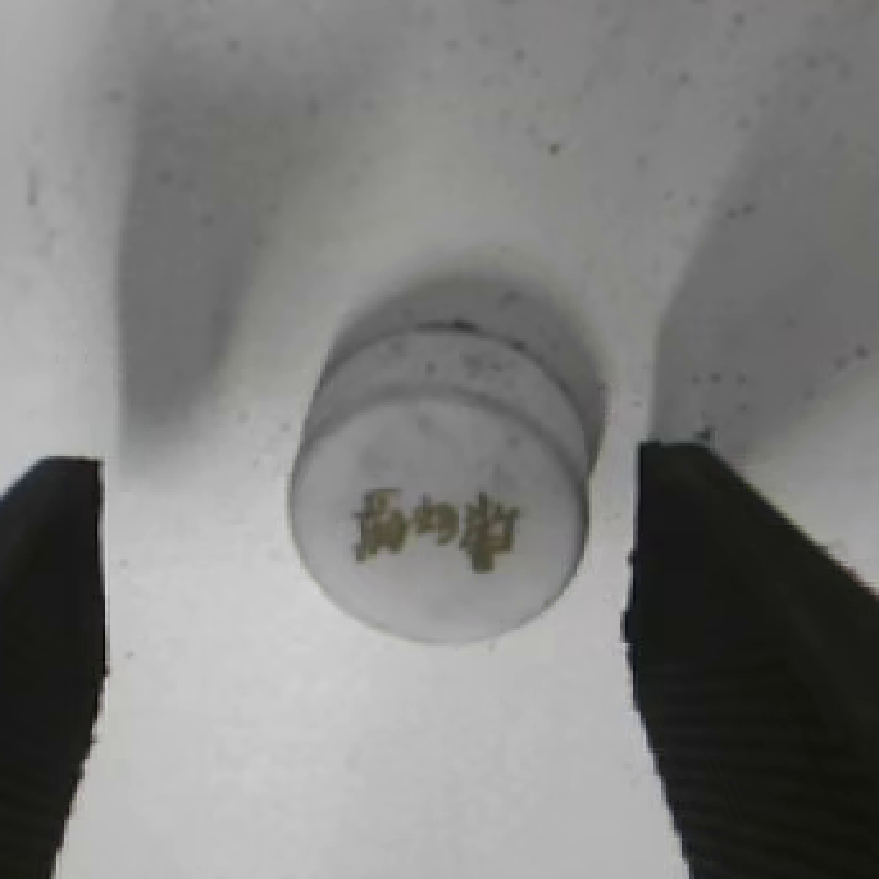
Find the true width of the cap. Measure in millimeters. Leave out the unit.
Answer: 27
